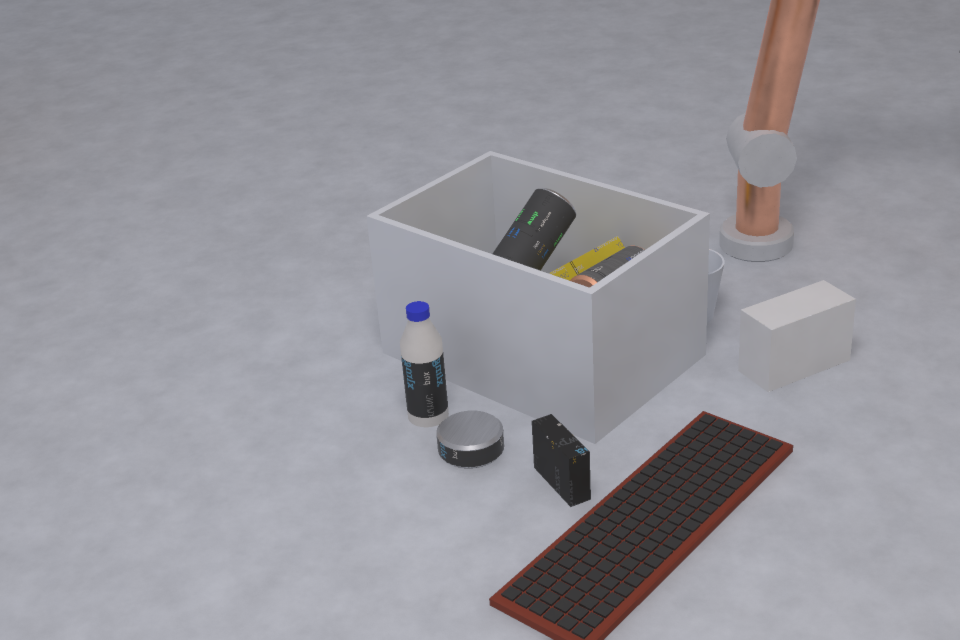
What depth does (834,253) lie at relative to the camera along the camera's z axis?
2.069 m

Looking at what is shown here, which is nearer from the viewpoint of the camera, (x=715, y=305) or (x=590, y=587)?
(x=590, y=587)

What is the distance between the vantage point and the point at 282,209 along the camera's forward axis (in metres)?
2.337

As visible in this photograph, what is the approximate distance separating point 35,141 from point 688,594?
1.824 meters

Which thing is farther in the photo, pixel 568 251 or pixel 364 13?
pixel 364 13

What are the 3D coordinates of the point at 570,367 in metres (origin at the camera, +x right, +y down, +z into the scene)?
(0.113, 0.059, 1.645)

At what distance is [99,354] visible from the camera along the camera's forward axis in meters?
1.946

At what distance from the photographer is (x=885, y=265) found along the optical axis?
6.646ft

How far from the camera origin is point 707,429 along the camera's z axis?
5.444 feet

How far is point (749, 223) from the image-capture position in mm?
2054

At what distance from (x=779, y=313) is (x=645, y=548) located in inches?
16.78

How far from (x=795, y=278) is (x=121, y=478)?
3.382ft

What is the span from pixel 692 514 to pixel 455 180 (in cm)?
63.0

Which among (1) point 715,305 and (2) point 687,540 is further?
(1) point 715,305

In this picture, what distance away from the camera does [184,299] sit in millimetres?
2075

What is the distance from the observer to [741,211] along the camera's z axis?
6.745 feet

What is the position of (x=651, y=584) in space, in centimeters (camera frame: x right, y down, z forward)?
(18.6, 28.7, 142.9)

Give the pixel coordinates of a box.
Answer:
[561, 460]
